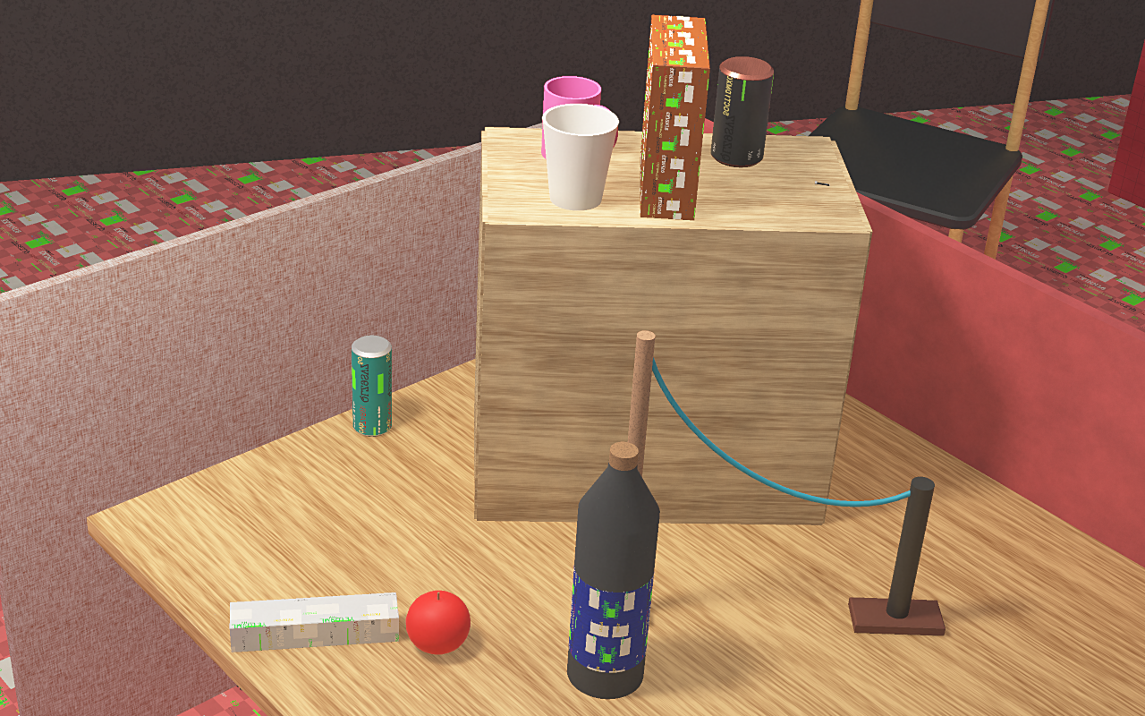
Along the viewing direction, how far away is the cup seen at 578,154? 1.95 m
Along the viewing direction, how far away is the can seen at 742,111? 2.08 m
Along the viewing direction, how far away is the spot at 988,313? 2.24 m
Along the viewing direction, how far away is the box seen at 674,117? 1.93 m
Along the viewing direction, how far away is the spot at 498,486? 2.16 m
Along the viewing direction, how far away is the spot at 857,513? 2.25 m
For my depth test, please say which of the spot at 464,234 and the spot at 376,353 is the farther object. the spot at 464,234
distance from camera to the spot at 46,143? 4.40 m
